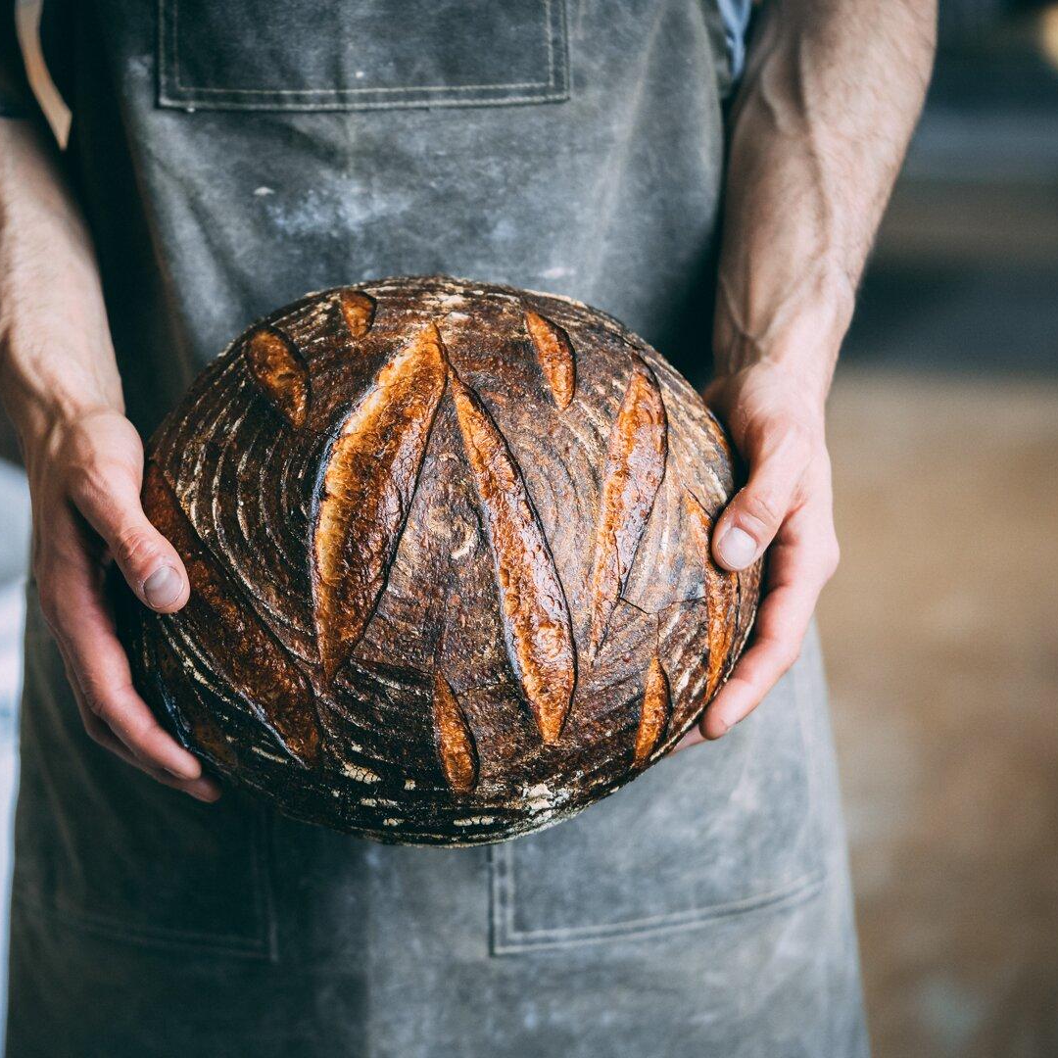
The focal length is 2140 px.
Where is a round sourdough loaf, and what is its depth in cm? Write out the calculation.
Pixel: (440, 562)
Edge pixels: (130, 633), (759, 571)
Size in the image = sqrt((759 - 130)^2 + (633 - 571)^2) = 632 px
Real size ≈ 27.5 cm
Depth = focal length * real size / size in the image = 2140 * 27.5 / 632 = 93.1 cm
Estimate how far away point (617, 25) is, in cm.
104.2
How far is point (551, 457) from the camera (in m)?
0.932
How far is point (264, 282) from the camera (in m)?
1.077
